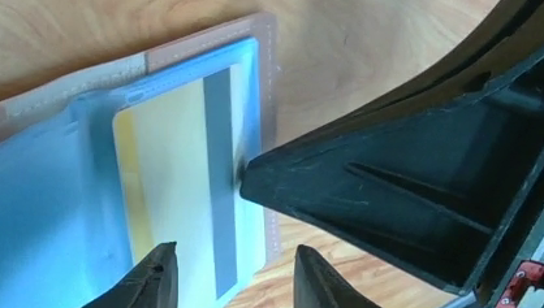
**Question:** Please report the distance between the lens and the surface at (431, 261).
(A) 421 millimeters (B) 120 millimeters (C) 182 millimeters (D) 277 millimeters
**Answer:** (C) 182 millimeters

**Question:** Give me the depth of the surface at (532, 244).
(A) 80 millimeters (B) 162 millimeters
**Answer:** (B) 162 millimeters

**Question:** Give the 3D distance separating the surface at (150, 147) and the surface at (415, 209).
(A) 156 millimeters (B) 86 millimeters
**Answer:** (B) 86 millimeters

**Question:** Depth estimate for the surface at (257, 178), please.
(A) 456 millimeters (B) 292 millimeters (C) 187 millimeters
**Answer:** (C) 187 millimeters

